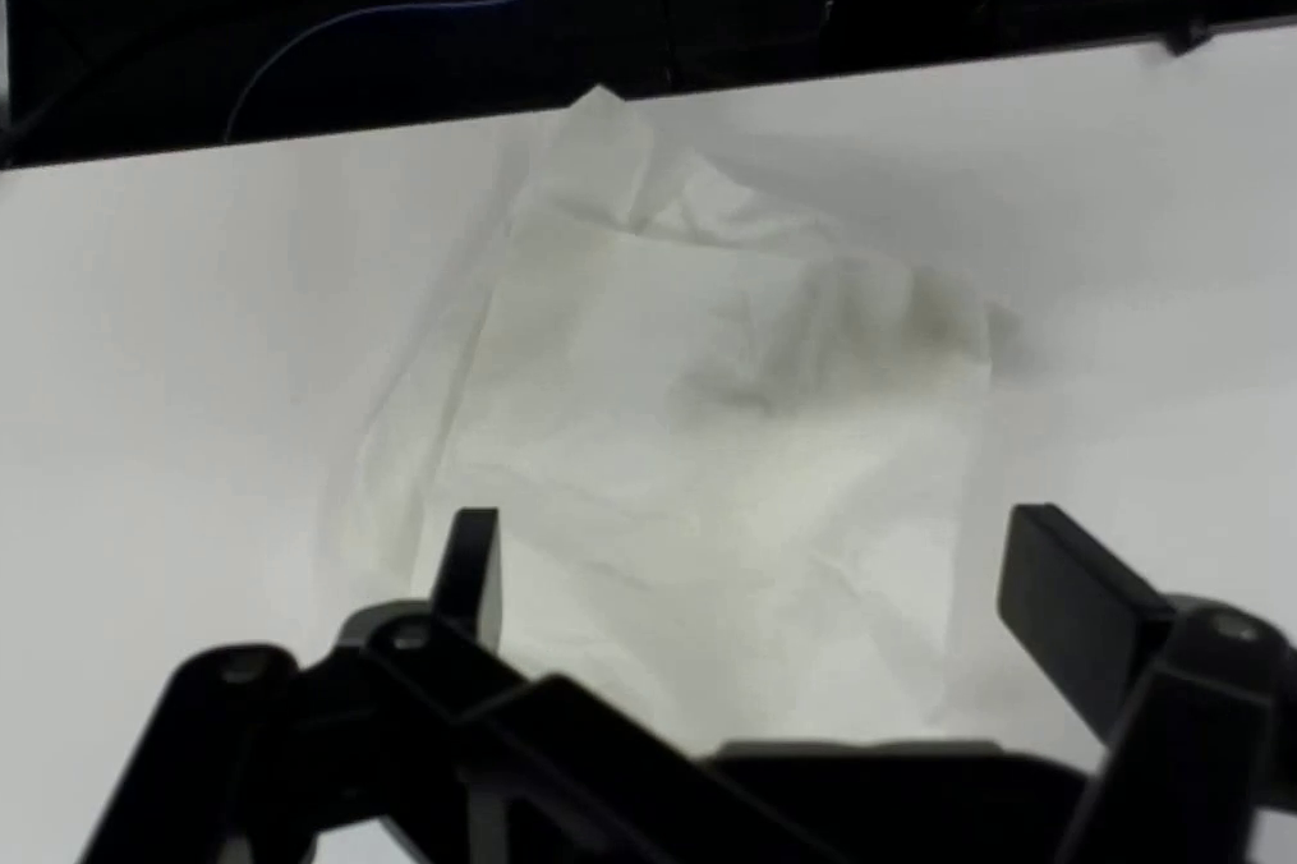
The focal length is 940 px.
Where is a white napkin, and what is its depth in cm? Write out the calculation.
Position in the image: (695, 386)
Edges: (445, 315), (949, 588)
Apparent size = sqrt((949 - 445)**2 + (588 - 315)**2) = 573 px
True size ~ 13.0 cm
Depth = focal length * true size / apparent size = 940 * 13.0 / 573 = 21.3 cm
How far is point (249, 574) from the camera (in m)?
0.226
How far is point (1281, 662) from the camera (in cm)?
11.0
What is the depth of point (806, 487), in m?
0.210
